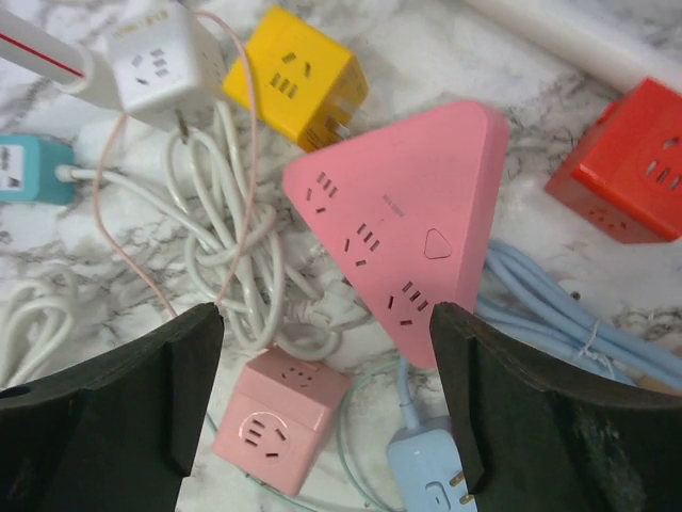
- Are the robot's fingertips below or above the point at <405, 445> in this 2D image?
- above
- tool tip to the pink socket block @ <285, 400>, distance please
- 4.4 in
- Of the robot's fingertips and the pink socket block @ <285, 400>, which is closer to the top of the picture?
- the robot's fingertips
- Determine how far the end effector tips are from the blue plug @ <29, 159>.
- 11.5 in
